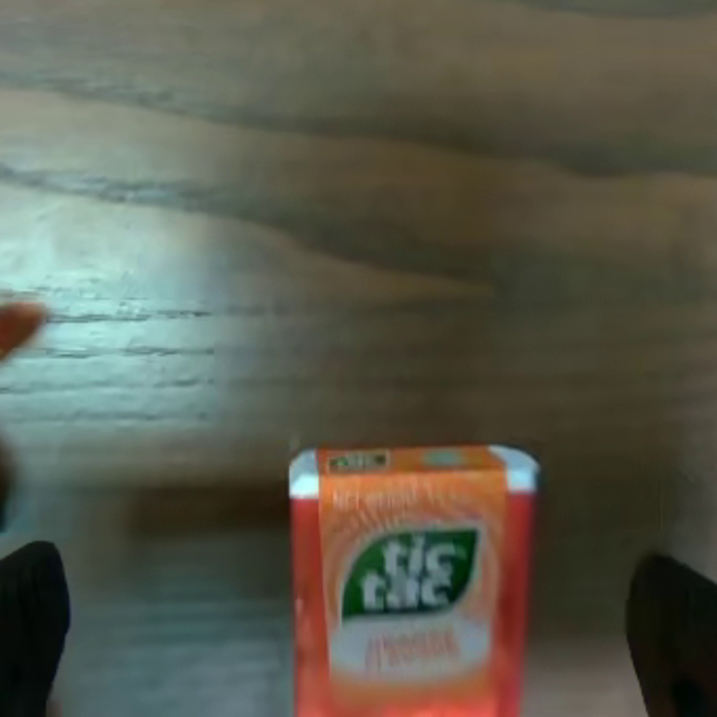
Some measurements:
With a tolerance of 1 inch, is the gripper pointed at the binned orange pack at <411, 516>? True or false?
True.
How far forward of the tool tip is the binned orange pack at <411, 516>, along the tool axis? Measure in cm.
Around 1.1 centimeters to go.
